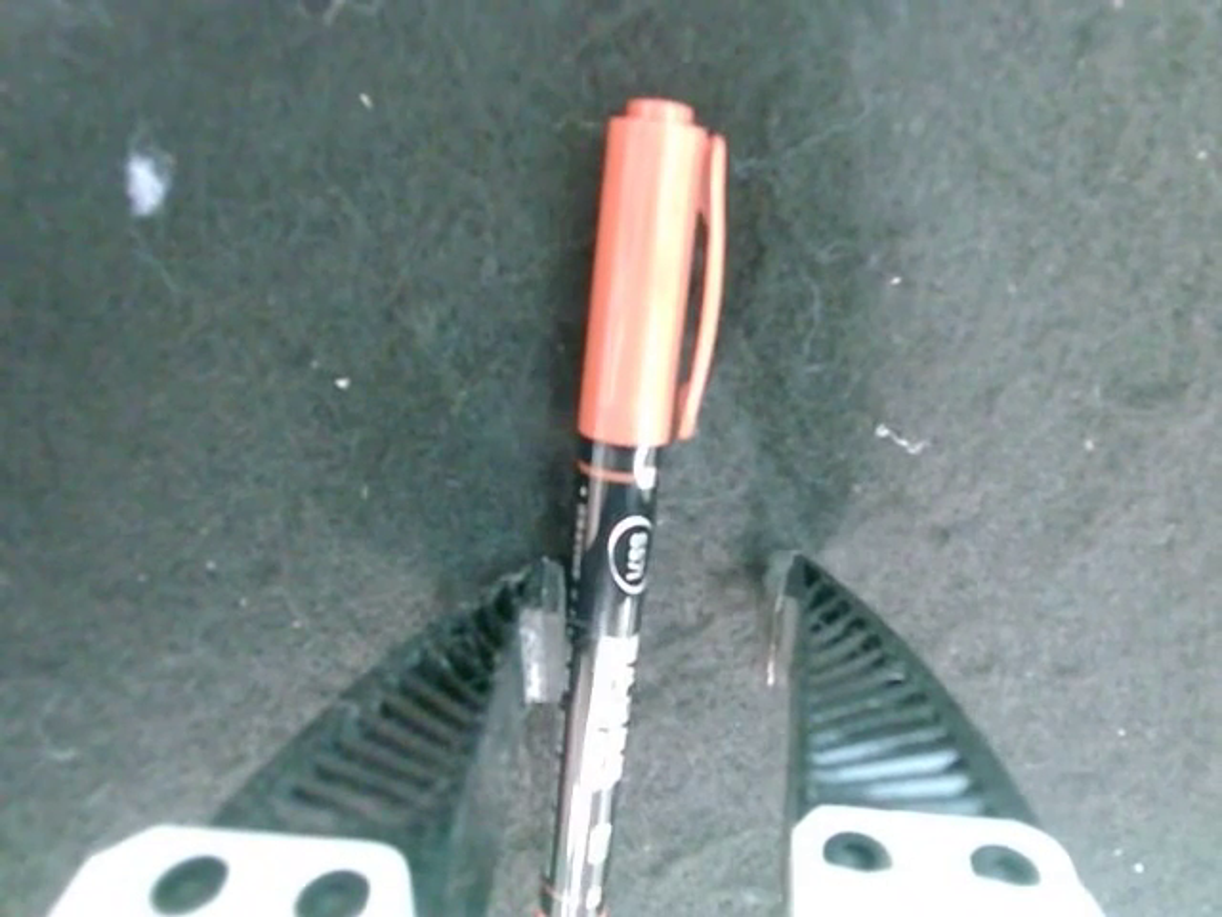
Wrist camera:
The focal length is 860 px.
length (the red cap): 43 millimetres
